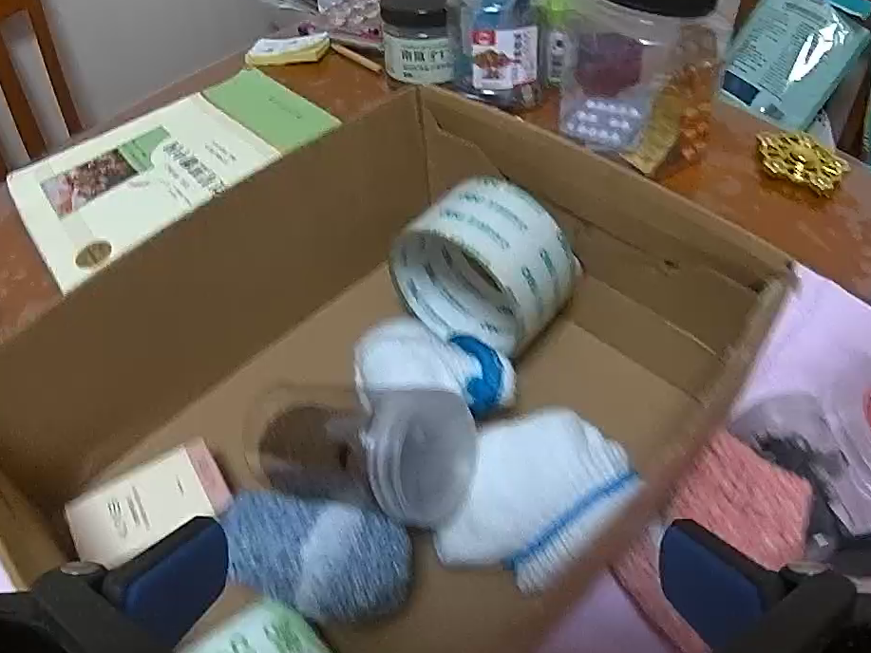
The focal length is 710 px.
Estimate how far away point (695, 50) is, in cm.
41.9
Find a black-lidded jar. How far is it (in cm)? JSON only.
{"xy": [417, 43], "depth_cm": 53.1}
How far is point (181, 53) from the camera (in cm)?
125.4
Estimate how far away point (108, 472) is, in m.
0.33
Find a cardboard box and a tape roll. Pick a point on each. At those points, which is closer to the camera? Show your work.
Cardboard box: at (264, 288), depth: about 35.9 cm
Tape roll: at (486, 266), depth: about 31.4 cm
Comparison: 31.4 < 35.9
Closer to the camera: tape roll
